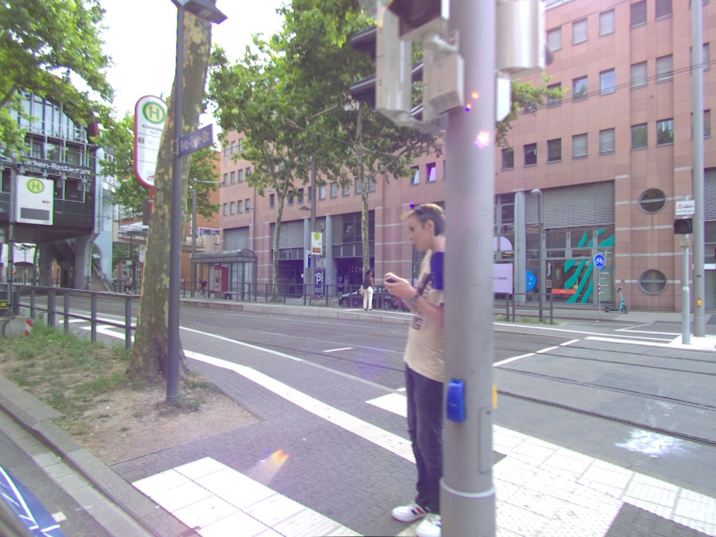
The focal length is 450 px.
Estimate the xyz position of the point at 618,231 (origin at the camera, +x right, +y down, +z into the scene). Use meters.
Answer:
(13.70, -1.88, 23.15)

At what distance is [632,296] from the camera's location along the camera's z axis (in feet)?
74.5

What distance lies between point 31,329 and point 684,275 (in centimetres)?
2551

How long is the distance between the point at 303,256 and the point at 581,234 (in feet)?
76.7

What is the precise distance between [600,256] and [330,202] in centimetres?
2252

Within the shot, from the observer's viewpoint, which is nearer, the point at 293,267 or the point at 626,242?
the point at 626,242

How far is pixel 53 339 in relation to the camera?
8.81m

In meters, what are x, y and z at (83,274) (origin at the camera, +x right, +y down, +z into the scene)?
(-23.23, 0.52, 38.43)

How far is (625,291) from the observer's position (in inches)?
898

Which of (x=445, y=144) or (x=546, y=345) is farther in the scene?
(x=546, y=345)

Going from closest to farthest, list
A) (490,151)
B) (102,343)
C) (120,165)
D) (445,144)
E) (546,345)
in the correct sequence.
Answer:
(490,151)
(445,144)
(102,343)
(546,345)
(120,165)

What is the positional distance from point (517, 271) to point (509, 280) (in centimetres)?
89

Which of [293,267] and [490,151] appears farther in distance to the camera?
[293,267]

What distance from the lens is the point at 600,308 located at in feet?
67.0

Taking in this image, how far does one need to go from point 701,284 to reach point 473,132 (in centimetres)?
2496

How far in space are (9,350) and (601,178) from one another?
84.1 ft

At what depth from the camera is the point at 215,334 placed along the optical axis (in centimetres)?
1248

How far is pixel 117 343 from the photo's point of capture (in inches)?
341

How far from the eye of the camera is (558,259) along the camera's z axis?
1000 inches

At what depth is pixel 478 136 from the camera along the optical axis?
1.99 metres

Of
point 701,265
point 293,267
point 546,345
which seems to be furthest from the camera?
point 293,267

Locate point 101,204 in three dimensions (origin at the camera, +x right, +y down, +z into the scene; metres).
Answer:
(-21.20, -5.16, 37.42)

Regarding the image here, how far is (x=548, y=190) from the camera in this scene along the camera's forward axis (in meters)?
25.8
